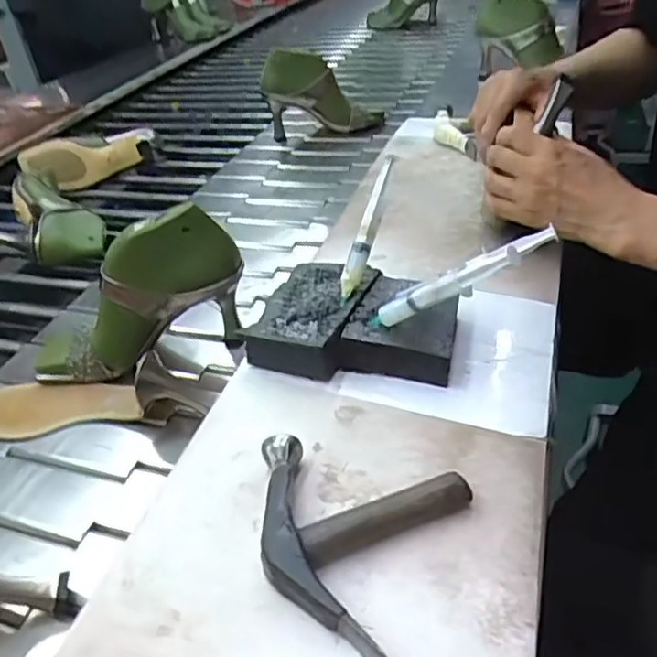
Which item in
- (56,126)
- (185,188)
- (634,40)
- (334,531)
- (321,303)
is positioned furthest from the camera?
(56,126)

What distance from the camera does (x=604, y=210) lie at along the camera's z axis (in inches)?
22.20

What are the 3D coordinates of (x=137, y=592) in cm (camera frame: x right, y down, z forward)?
(-11.3, 15.6, 37.4)

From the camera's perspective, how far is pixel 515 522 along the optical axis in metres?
0.390

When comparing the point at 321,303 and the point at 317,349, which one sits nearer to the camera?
the point at 317,349

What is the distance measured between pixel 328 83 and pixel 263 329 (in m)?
0.720

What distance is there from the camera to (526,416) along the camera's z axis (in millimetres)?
459

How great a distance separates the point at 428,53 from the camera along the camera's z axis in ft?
6.570

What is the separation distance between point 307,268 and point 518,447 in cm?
25.6

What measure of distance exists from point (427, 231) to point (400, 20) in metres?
1.617

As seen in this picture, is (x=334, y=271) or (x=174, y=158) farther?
(x=174, y=158)

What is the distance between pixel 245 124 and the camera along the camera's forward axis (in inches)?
47.70

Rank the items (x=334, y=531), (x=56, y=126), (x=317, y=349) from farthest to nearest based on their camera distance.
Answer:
1. (x=56, y=126)
2. (x=317, y=349)
3. (x=334, y=531)

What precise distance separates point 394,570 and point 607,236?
36.7 cm

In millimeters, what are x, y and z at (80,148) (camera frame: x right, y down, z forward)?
(-411, -297, 1049)

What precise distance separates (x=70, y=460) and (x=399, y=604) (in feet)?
1.069

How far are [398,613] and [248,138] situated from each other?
0.999m

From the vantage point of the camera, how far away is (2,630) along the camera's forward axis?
429mm

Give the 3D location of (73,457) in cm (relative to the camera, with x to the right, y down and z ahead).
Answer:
(-21.9, 11.2, 54.6)

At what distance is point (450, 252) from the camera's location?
667mm

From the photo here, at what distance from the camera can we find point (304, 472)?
440mm

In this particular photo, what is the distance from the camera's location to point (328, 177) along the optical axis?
100.9 cm
